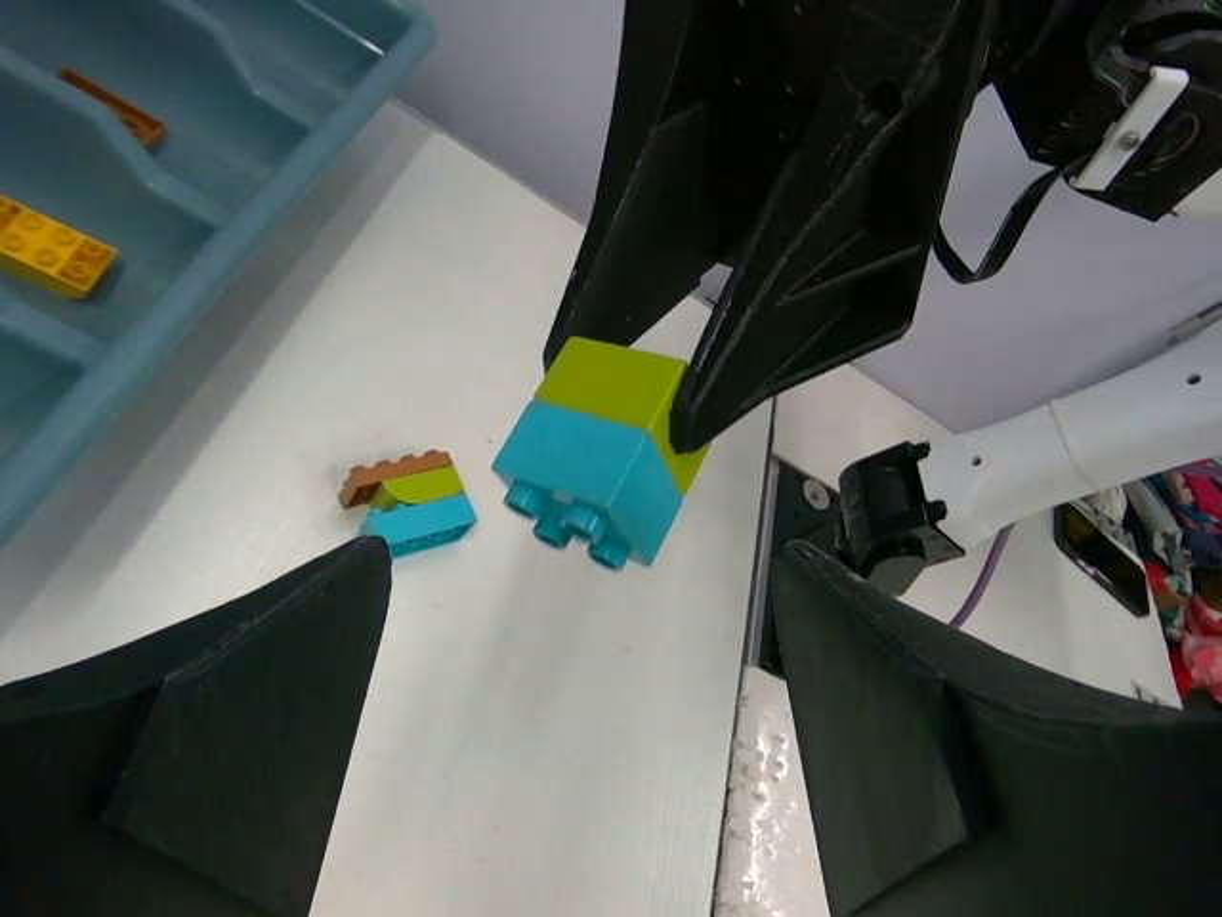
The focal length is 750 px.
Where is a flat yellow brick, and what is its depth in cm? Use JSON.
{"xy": [48, 245], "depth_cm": 39.8}
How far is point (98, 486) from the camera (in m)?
0.379
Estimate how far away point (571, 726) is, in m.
0.451
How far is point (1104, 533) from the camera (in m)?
0.908
